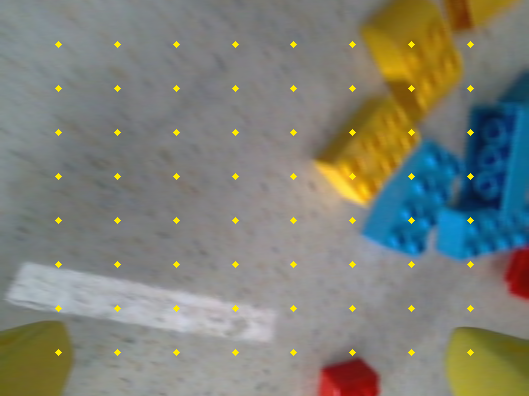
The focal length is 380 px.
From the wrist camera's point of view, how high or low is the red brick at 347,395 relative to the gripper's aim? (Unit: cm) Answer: 13.2 down
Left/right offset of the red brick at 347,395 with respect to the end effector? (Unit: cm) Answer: 5.5 to the right
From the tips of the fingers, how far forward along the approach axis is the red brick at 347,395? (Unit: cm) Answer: 8.3
